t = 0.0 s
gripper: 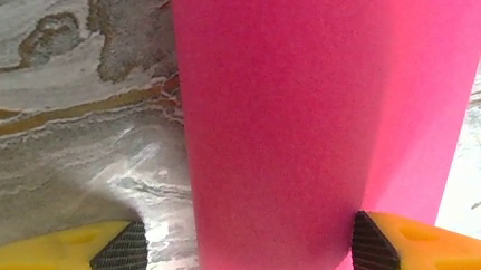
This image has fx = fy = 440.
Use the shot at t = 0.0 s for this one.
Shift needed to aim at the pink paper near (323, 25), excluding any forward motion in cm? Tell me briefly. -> Slide 1.4 centimetres to the right and 4.6 centimetres up.
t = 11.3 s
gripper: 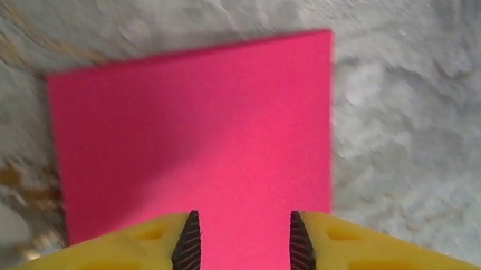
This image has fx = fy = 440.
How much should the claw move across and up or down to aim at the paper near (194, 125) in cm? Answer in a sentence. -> 1.3 centimetres to the left and 0.9 centimetres up should do it.
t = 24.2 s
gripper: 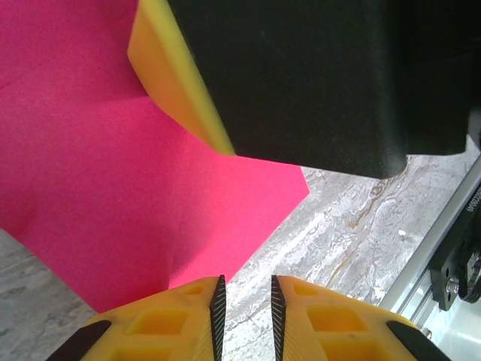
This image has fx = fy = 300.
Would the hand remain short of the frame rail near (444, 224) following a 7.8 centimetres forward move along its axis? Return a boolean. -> true
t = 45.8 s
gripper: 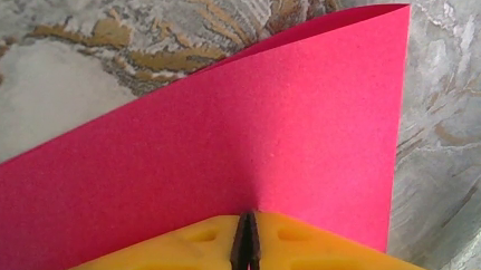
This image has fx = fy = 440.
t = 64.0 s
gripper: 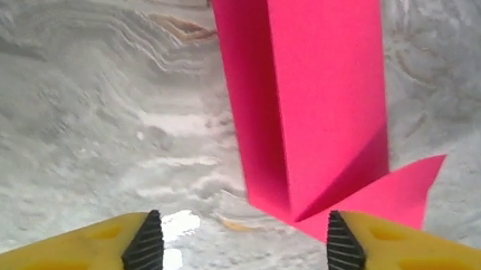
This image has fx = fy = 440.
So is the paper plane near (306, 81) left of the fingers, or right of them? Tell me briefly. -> Right, judging by the image.
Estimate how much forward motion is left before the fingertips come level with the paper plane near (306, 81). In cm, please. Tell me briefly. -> 7.5 centimetres more.
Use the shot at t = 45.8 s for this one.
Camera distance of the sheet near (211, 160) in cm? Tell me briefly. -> Depth: 7.9 centimetres.
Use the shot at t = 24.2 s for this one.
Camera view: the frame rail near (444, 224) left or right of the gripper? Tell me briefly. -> Right, judging by the image.
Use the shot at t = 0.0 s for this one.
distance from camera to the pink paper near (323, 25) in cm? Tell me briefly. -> 7.8 centimetres from the camera.
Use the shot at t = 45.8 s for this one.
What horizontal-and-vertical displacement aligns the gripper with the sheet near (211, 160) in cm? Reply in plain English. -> 0.6 centimetres to the left and 2.3 centimetres up in the gripper's own frame.
